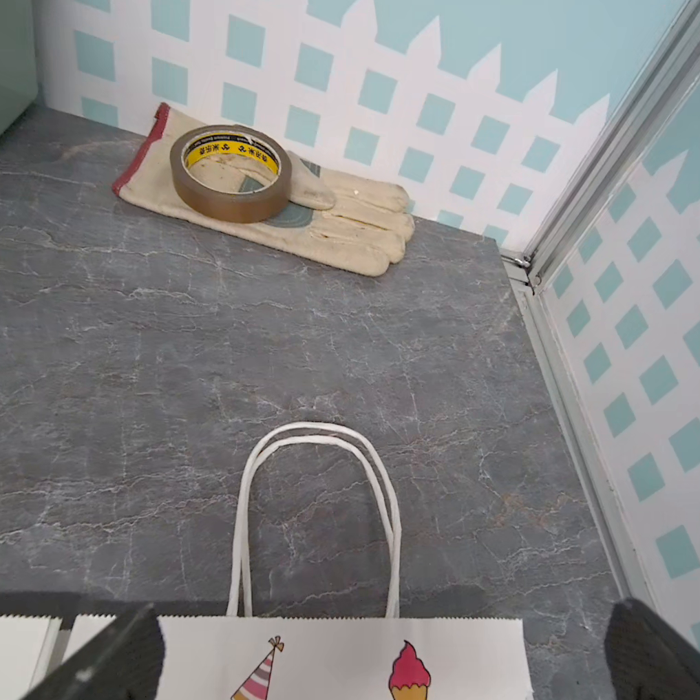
Input: Identify whether the handles at pixel (315, 511) is left or right of the gripper in the image. It may not be in the frame, in which case answer N/A.
Output: Left.
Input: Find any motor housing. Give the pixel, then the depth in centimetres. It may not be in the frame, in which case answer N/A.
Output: N/A
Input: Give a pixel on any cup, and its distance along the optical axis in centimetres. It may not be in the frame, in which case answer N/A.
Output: N/A
